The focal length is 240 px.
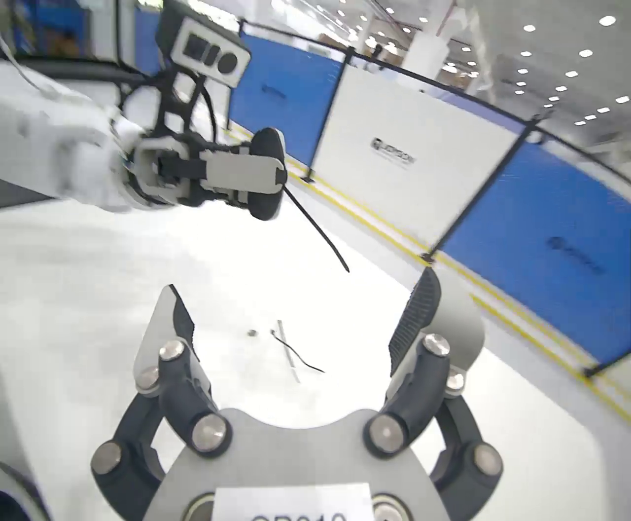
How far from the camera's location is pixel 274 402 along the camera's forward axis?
272mm

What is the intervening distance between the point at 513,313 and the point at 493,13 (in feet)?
17.85

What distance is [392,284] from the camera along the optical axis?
506 millimetres

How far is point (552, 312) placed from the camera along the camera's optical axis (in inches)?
60.83

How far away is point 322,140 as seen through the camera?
1.74 metres

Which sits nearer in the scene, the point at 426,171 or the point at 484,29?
the point at 426,171

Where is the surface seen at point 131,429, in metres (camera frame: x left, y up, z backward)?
(0.051, -0.050, -0.067)

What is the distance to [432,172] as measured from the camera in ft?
4.82

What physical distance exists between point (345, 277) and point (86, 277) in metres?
0.40

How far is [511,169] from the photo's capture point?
4.437 feet

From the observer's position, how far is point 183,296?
13.10 inches

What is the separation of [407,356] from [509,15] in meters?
6.52

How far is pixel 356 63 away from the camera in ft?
4.90

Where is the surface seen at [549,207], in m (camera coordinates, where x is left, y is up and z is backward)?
(-1.499, 0.300, -1.357)

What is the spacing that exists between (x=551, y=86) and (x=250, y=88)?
19.652 ft

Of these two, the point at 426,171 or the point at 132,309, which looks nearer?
the point at 132,309

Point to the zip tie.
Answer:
(316, 228)
